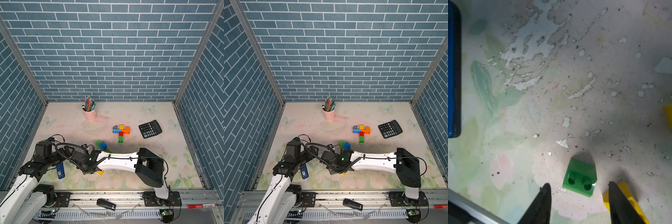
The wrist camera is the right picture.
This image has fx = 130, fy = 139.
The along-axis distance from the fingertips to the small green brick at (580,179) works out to 2.3 centimeters.
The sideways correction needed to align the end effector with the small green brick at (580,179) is 0.2 centimeters to the right.
